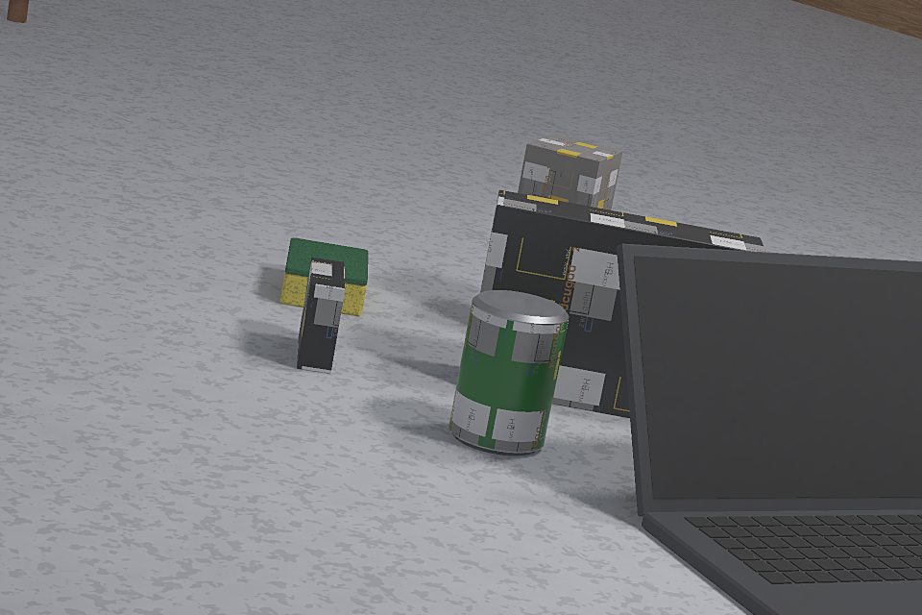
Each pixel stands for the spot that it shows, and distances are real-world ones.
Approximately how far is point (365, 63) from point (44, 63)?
2.032 ft

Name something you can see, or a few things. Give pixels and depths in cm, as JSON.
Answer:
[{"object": "can", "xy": [508, 372], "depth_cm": 158.4}]

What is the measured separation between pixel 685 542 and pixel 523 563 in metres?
0.126

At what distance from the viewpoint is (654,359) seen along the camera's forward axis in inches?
60.35

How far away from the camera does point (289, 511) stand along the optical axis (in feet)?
4.649

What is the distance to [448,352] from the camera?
1.845 meters

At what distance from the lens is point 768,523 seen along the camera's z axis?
1.525 m

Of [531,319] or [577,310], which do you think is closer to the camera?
[531,319]

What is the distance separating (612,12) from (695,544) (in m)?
3.172

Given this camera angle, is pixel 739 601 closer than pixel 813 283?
Yes

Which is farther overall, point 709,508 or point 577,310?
point 577,310

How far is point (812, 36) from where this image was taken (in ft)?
15.637

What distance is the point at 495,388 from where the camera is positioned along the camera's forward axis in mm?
1589

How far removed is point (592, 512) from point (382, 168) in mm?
1085

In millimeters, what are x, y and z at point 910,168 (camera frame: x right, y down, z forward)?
(680, -210, 3236)

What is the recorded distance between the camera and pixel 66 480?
1.399 metres

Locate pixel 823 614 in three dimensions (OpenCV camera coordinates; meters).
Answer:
(0.233, 0.197, 1.376)

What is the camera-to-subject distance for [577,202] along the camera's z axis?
1863 millimetres
